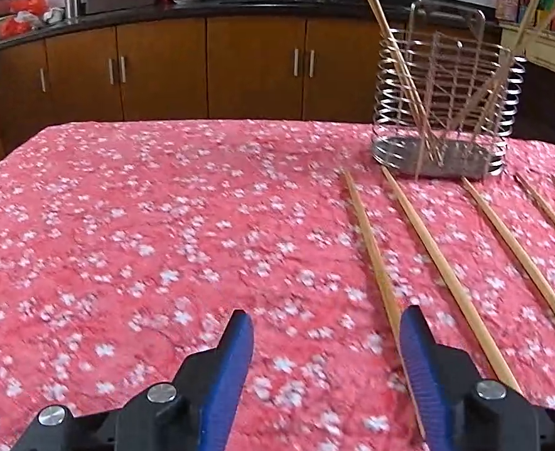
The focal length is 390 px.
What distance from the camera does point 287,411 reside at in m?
0.155

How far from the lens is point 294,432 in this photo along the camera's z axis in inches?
5.78

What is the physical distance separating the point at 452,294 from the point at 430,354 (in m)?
0.142

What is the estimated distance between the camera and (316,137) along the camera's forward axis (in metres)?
0.425

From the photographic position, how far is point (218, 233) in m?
0.270

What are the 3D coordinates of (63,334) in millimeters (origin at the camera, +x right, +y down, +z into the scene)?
(-121, 60, 187)

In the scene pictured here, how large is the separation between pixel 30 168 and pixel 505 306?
461mm

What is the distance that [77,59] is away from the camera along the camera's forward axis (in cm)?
135.5

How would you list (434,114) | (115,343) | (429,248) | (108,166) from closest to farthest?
(115,343) → (429,248) → (434,114) → (108,166)

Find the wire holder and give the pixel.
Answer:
(446,107)

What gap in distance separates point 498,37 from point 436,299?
1.490 m

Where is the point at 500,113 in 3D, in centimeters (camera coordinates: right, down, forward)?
(21.3, -11.0, 31.9)

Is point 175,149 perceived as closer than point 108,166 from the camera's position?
No

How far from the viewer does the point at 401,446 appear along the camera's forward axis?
0.137 m

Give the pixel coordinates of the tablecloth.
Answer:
[141,252]

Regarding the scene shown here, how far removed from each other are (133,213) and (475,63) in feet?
1.081

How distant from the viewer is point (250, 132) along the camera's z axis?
43.9 centimetres

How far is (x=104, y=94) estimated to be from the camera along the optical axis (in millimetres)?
1442

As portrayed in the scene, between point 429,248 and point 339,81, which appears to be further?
point 339,81
